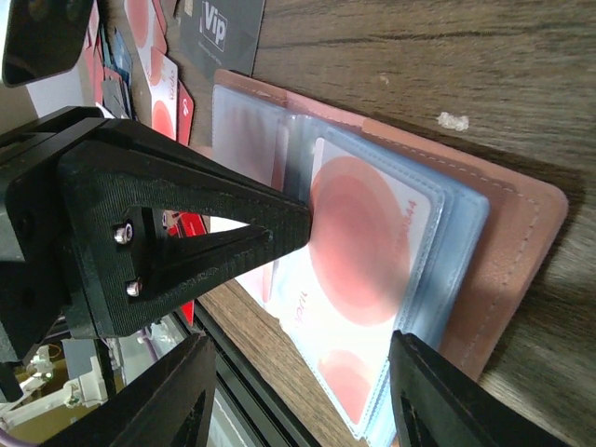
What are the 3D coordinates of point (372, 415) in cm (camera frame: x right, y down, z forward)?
(2.5, 6.4, 12.0)

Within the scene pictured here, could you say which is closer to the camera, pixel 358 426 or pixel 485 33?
pixel 485 33

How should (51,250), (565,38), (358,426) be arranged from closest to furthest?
(565,38)
(51,250)
(358,426)

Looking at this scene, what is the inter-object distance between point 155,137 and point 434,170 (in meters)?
0.096

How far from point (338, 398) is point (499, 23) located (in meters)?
0.127

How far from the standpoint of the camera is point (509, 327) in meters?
0.089

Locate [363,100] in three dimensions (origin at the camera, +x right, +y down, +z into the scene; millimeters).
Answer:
(21, -38, 112)

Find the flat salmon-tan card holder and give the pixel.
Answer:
(503,215)

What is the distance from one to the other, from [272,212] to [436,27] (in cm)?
7.3

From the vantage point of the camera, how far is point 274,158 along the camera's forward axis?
14.4 centimetres

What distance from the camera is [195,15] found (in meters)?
0.195

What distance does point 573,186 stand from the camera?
0.072m

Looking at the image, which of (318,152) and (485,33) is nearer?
(485,33)

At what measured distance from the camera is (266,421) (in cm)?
21.9

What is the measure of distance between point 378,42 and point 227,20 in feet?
0.311

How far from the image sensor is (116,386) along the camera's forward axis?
1259 mm

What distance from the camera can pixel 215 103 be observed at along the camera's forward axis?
175mm

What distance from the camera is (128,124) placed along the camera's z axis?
13.1cm
